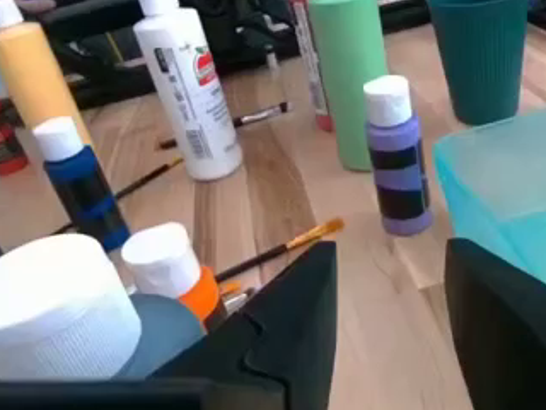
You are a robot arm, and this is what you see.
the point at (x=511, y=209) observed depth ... 33.3cm.
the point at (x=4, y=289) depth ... 11.1cm.
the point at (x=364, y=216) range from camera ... 38.2cm.
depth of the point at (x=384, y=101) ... 30.4cm.
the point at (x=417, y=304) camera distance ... 29.8cm.
